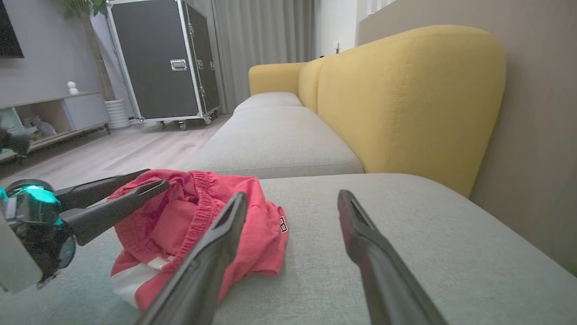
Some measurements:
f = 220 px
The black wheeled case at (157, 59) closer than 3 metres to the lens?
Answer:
Yes
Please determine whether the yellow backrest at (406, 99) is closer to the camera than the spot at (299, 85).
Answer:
Yes
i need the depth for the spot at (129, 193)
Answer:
0.20 metres
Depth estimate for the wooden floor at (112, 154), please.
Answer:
1.93 metres
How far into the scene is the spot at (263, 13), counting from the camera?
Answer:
3.08 metres
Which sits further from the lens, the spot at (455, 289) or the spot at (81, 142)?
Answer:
The spot at (81, 142)
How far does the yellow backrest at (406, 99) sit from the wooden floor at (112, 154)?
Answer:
2.31 metres
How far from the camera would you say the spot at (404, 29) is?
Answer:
1.01 metres
